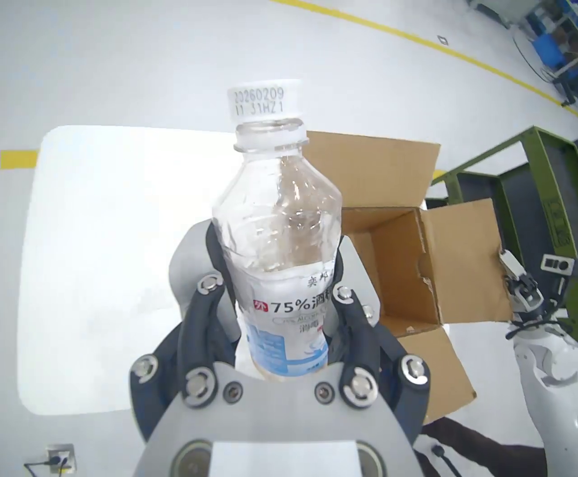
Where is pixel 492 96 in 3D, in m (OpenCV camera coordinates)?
(2.321, -1.580, 2.122)

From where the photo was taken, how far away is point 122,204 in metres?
0.45

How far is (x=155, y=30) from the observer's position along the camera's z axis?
4.113ft

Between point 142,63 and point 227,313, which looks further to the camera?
point 142,63

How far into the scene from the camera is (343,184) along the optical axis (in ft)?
1.16

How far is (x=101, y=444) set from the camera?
2.571ft

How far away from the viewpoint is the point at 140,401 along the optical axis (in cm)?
6.3

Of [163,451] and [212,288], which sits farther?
[212,288]

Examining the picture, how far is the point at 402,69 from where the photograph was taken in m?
1.78

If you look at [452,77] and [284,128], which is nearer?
[284,128]

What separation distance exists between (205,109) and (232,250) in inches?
56.32

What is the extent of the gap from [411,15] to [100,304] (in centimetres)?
351.5

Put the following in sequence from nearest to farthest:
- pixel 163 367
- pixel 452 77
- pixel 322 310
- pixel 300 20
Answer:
1. pixel 163 367
2. pixel 322 310
3. pixel 300 20
4. pixel 452 77

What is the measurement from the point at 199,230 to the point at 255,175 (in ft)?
0.15

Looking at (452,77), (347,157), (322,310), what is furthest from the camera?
(452,77)

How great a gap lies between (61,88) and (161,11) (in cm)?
85.0

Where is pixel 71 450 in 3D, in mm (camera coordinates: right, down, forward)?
(-860, 855, 748)

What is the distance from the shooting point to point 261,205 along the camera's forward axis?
0.301 ft

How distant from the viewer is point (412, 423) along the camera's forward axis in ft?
0.20

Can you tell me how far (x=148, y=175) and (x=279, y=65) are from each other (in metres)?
1.47

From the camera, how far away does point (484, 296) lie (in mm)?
371

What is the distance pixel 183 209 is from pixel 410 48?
8.813 ft

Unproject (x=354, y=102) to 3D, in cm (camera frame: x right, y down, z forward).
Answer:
(53.6, -101.5, 153.7)
